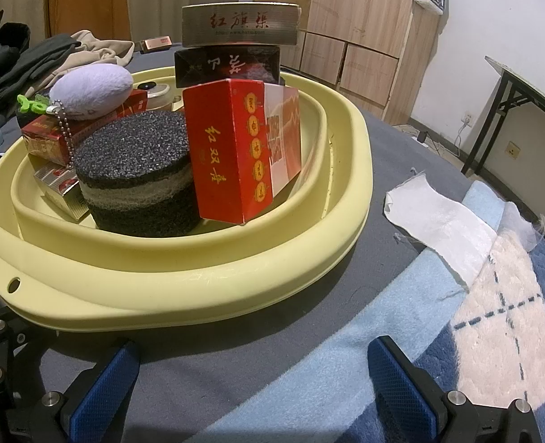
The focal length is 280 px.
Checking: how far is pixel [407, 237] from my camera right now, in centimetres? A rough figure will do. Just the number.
15
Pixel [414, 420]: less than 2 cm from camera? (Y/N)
N
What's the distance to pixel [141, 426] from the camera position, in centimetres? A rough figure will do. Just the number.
7
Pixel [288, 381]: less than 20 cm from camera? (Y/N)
Y
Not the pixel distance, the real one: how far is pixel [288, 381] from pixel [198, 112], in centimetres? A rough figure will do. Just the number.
10
